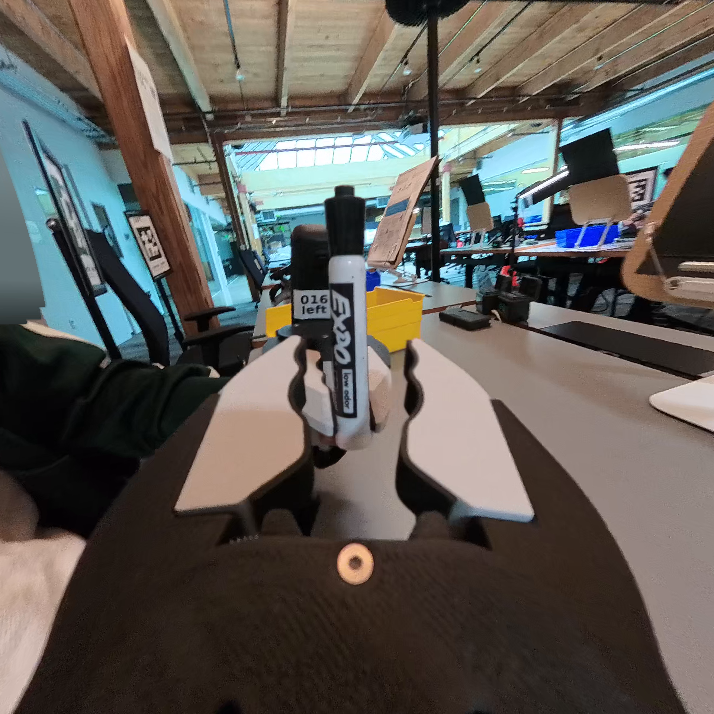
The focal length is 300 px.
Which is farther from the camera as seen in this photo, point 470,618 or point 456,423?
point 456,423

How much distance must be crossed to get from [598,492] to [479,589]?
0.924 feet

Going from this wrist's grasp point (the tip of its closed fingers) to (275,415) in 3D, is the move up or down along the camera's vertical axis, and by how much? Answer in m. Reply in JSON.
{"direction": "down", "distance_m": 0.024}

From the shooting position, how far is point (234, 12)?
332.8 cm

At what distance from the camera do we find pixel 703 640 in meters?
0.159

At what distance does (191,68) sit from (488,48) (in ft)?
14.369

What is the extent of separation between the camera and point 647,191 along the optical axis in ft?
7.356

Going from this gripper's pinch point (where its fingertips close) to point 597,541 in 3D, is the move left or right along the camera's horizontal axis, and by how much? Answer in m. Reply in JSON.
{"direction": "right", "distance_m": 0.047}

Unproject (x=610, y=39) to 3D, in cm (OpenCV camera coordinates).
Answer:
(380.7, -477.5, 450.6)

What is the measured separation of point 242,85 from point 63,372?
6.285 meters

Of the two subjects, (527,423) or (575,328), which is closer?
(527,423)

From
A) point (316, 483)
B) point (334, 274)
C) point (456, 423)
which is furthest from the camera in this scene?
point (316, 483)

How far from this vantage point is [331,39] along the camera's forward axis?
12.961 feet

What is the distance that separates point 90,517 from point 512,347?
2.106 ft

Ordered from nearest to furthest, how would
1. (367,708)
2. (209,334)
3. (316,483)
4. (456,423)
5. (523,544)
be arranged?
1. (367,708)
2. (523,544)
3. (456,423)
4. (316,483)
5. (209,334)

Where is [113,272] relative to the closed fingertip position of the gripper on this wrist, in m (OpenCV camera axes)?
(-0.782, -0.263, 0.816)

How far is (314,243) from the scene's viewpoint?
0.766ft

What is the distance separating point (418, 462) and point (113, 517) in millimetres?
66

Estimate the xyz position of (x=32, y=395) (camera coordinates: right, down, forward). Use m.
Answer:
(-0.317, 0.038, 0.293)

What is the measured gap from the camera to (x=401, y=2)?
1.326 m

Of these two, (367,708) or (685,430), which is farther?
(685,430)

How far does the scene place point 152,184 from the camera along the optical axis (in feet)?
5.006

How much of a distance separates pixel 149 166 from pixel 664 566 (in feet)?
6.903

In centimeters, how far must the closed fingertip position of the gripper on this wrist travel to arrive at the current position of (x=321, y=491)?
20.2

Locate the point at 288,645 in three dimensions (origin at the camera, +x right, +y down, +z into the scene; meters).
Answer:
(-0.009, 0.040, 0.042)

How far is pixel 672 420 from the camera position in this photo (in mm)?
317

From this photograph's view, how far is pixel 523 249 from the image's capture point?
2.220 meters
